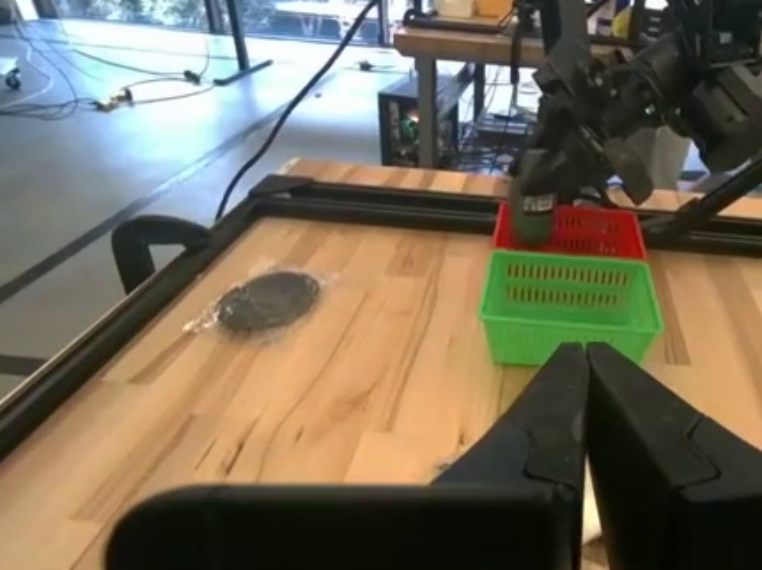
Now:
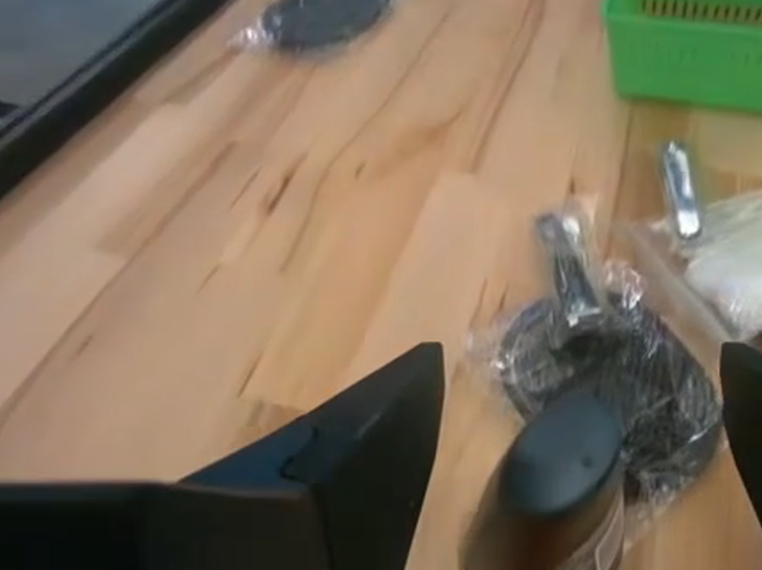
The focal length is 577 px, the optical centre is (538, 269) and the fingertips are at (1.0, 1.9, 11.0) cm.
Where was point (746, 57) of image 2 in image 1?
[576, 339]
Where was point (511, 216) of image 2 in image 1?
[417, 467]
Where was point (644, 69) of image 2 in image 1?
[509, 347]
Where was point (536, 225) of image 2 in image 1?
[435, 472]
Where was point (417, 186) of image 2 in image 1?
[346, 446]
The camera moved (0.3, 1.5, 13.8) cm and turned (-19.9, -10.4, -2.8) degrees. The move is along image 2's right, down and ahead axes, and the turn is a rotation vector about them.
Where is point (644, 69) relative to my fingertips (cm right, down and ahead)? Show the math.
Same point in image 1: (509, 347)
Lens distortion: small
With the camera's turn undone = (509, 347) rotated by (19.9, 10.4, 2.8) degrees = (617, 145)
Shift in y = 145 - 69 = 76 px
Pixels from centre = 145 - 269 = -124 px
Depth = (focal length * move down - pixels from centre * move ahead) / shift = (577 * 1.5 - (-124) * 13.8) / 76 = (865.5 - (-1711.2)) / 76 = 2576.7 / 76 = 33.9 cm
Right of the camera = (x - centre x) * depth / focal length = (644 - 538) * 33.9 / 577 = 6.2 cm
Down from the camera = (y - centre y) * depth / focal length = (69 - 269) * 33.9 / 577 = -11.8 cm
Offset = (right, down, depth) - fingertips = (6.2, -11.8, 33.9) - (1.0, 1.9, 11.0) = (5.2, -13.7, 22.9) cm
Between the fingers? no
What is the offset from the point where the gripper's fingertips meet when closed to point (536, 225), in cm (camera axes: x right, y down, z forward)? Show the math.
Same point in image 1: (435, 472)
Lens distortion: small
With the camera's turn undone = (435, 472) rotated by (19.9, 10.4, 2.8) degrees = (540, 260)
Shift in y = 260 - 225 = 35 px
Pixels from centre = 260 - 269 = -9 px
Depth = (focal length * move down - pixels from centre * move ahead) / shift = (577 * 1.5 - (-9) * 13.8) / 35 = (865.5 - (-124.2)) / 35 = 989.7 / 35 = 28.3 cm
Right of the camera = (x - centre x) * depth / focal length = (536 - 538) * 28.3 / 577 = -0.1 cm
Down from the camera = (y - centre y) * depth / focal length = (225 - 269) * 28.3 / 577 = -2.2 cm
Offset = (right, down, depth) - fingertips = (-0.1, -2.2, 28.3) - (1.0, 1.9, 11.0) = (-1.1, -4.1, 17.3) cm
Between the fingers? no
